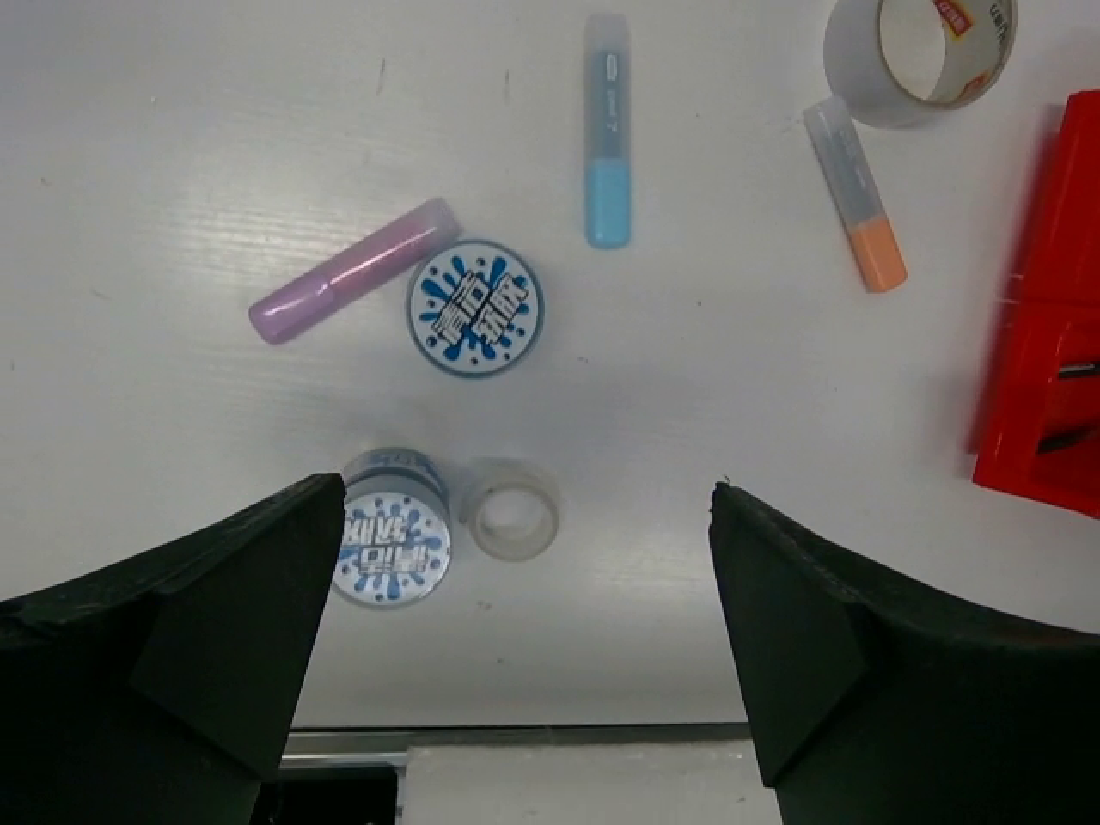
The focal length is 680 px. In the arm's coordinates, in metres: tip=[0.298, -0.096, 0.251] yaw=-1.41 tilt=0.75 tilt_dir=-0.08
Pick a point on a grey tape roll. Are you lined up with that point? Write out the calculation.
Grey tape roll: at (980, 30)
Spot straight below the gripper: (449, 380)
Offset right in the image ≈ 0.292 m
Offset up in the image ≈ 0.196 m
Image right, in the arm's axes = (cos(yaw), sin(yaw)) = (cos(-1.41), sin(-1.41)) = (0.160, -0.987)
Image up, in the arm's axes = (-sin(yaw), cos(yaw)) = (0.987, 0.160)
Move = offset right × image right + offset up × image up = 0.292 × (0.160, -0.987) + 0.196 × (0.987, 0.160) = (0.240, -0.257) m
New position = tip + move = (0.298, -0.096) + (0.240, -0.257) = (0.538, -0.353) m
Distance to move = √(0.240² + (-0.257)²) = 0.352 m
Lined up (within 0.02 m)? 0.352 ≥ 0.02, so no
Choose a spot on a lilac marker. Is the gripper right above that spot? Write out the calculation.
Lilac marker: at (430, 227)
Spot straight below the gripper: (449, 380)
Offset right in the image ≈ -0.009 m
Offset up in the image ≈ 0.082 m
Image right, in the arm's axes = (cos(yaw), sin(yaw)) = (cos(-1.41), sin(-1.41)) = (0.160, -0.987)
Image up, in the arm's axes = (-sin(yaw), cos(yaw)) = (0.987, 0.160)
Move = offset right × image right + offset up × image up = -0.009 × (0.160, -0.987) + 0.082 × (0.987, 0.160) = (0.079, 0.022) m
New position = tip + move = (0.298, -0.096) + (0.079, 0.022) = (0.377, -0.074) m
Distance to move = √(0.079² + 0.022²) = 0.082 m
Lined up (within 0.02 m)? 0.082 ≥ 0.02, so no
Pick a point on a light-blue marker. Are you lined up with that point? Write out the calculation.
Light-blue marker: at (605, 33)
Spot straight below the gripper: (449, 380)
Offset right in the image ≈ 0.083 m
Offset up in the image ≈ 0.184 m
Image right, in the arm's axes = (cos(yaw), sin(yaw)) = (cos(-1.41), sin(-1.41)) = (0.160, -0.987)
Image up, in the arm's axes = (-sin(yaw), cos(yaw)) = (0.987, 0.160)
Move = offset right × image right + offset up × image up = 0.083 × (0.160, -0.987) + 0.184 × (0.987, 0.160) = (0.195, -0.052) m
New position = tip + move = (0.298, -0.096) + (0.195, -0.052) = (0.493, -0.148) m
Distance to move = √(0.195² + (-0.052)²) = 0.202 m
Lined up (within 0.02 m)? 0.202 ≥ 0.02, so no
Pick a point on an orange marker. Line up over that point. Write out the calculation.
Orange marker: at (831, 128)
Spot straight below the gripper: (449, 380)
Offset right in the image ≈ 0.216 m
Offset up in the image ≈ 0.144 m
Image right, in the arm's axes = (cos(yaw), sin(yaw)) = (cos(-1.41), sin(-1.41)) = (0.160, -0.987)
Image up, in the arm's axes = (-sin(yaw), cos(yaw)) = (0.987, 0.160)
Move = offset right × image right + offset up × image up = 0.216 × (0.160, -0.987) + 0.144 × (0.987, 0.160) = (0.177, -0.190) m
New position = tip + move = (0.298, -0.096) + (0.177, -0.190) = (0.475, -0.286) m
Distance to move = √(0.177² + (-0.190)²) = 0.260 m
Already lined up (within 0.02 m)? 0.260 ≥ 0.02, so no
